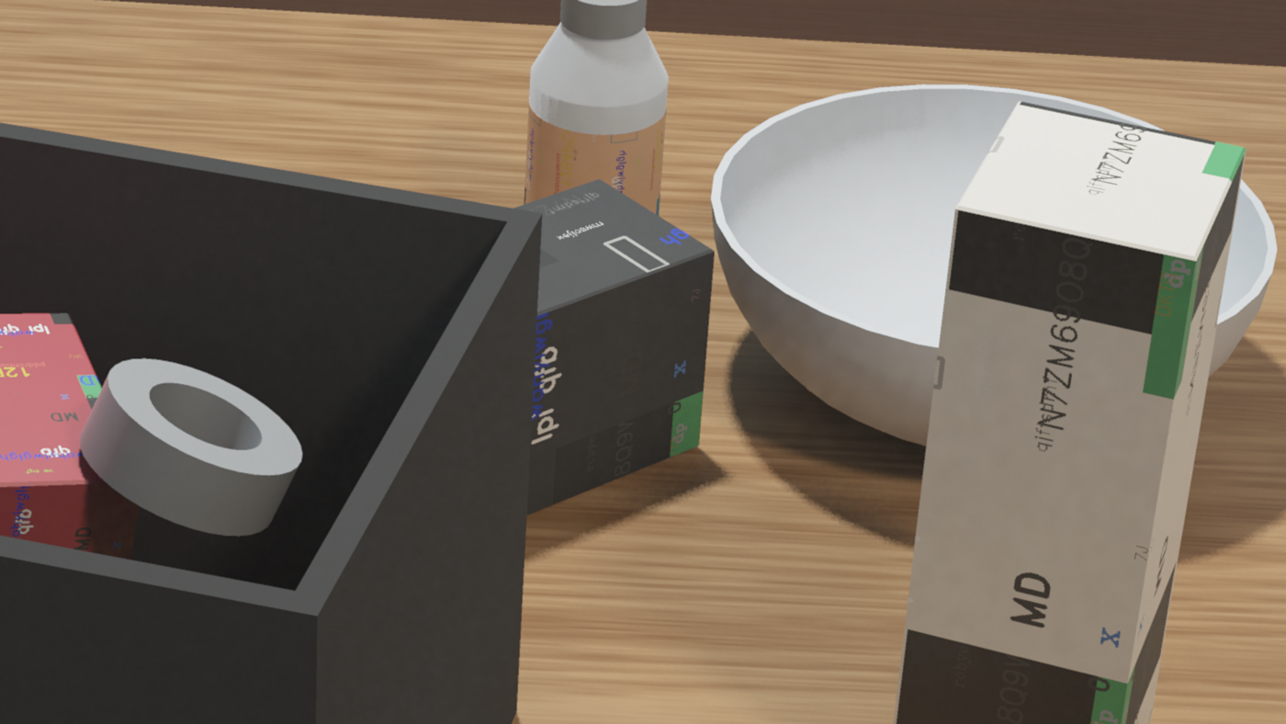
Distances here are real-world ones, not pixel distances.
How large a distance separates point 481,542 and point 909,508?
0.786 feet

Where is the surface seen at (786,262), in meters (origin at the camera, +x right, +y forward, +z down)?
(0.051, 1.241, -0.035)

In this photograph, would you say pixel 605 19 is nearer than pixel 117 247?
No

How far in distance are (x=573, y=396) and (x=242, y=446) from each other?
214 millimetres

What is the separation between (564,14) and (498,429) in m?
0.305

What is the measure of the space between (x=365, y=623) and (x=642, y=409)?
1.062 feet

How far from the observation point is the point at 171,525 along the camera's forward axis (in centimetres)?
103.2

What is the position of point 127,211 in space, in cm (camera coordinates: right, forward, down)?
(-14.5, 98.1, -4.2)

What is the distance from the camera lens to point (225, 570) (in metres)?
1.036

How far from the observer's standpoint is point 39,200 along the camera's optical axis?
0.986m

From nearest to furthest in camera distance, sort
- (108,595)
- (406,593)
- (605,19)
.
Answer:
(108,595) → (406,593) → (605,19)

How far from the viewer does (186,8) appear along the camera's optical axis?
1.445 meters

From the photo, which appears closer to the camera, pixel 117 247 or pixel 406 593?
pixel 406 593

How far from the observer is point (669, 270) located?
1.129 metres

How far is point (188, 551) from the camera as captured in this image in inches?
40.78

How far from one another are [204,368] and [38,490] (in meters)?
0.109

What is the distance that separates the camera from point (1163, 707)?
1068 mm

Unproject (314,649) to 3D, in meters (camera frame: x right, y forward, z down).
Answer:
(-0.075, 0.796, 0.065)

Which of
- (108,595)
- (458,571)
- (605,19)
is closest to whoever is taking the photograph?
(108,595)

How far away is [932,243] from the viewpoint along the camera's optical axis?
1273mm

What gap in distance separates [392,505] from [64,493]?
10.7 cm

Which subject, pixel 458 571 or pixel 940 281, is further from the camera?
pixel 940 281

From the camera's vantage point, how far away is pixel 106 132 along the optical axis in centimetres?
134.7
